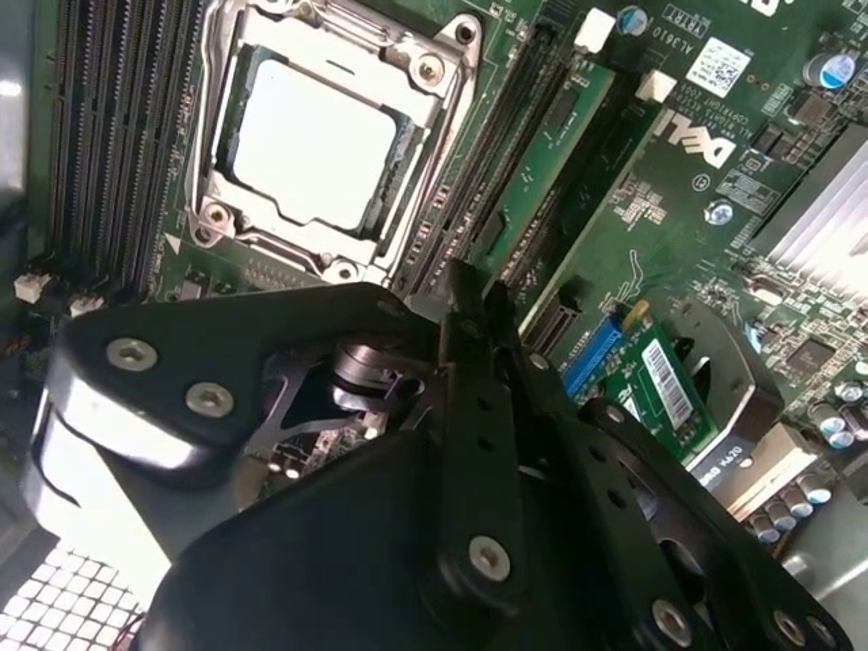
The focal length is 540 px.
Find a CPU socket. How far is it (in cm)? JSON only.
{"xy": [332, 107], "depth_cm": 15.6}
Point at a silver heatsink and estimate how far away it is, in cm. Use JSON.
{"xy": [815, 238], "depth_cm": 15.5}
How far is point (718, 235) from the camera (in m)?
0.170
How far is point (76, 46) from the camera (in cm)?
15.9
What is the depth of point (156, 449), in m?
0.069
